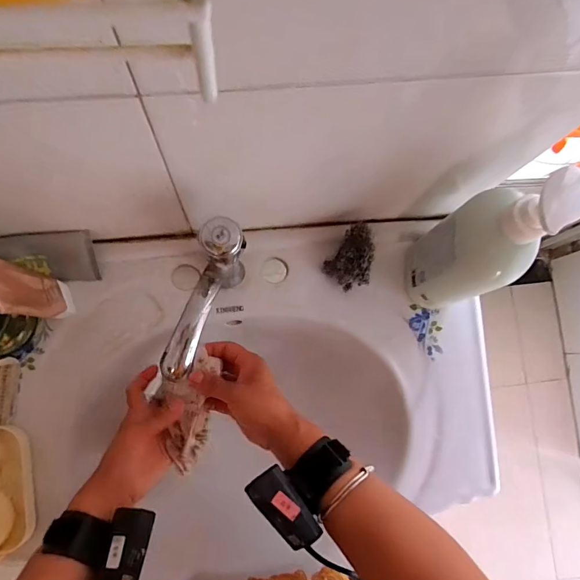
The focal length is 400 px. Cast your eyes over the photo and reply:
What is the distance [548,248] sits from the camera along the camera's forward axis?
1327mm

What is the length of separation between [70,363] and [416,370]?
40.6cm

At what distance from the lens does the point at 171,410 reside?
0.388 metres

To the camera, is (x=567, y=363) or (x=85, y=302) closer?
(x=85, y=302)

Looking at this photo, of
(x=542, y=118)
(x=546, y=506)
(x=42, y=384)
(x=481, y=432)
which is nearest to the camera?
(x=542, y=118)

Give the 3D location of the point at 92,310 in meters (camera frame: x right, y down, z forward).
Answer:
(-0.224, 0.025, 0.449)

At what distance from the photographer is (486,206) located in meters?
0.371

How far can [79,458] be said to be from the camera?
1.371 feet

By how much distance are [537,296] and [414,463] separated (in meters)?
1.082

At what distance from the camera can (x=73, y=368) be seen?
1.432 ft

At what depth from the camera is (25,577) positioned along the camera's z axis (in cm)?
29.8

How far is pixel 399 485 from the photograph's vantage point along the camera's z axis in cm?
45.6

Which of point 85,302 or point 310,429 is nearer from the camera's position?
point 310,429

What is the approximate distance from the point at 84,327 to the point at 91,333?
1.0 cm

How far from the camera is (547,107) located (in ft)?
1.039

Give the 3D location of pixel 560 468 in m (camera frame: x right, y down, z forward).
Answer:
(0.816, 0.542, 1.205)

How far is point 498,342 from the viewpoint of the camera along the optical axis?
1.394 metres

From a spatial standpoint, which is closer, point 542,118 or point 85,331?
point 542,118

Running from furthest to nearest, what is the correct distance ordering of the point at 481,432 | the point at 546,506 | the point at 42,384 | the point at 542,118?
the point at 546,506 > the point at 481,432 > the point at 42,384 > the point at 542,118

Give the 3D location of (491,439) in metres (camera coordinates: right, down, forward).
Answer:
(0.242, 0.181, 0.479)

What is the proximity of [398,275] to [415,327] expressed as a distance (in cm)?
6.7

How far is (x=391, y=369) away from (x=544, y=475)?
1.065m

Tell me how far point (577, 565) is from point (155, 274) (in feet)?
4.882
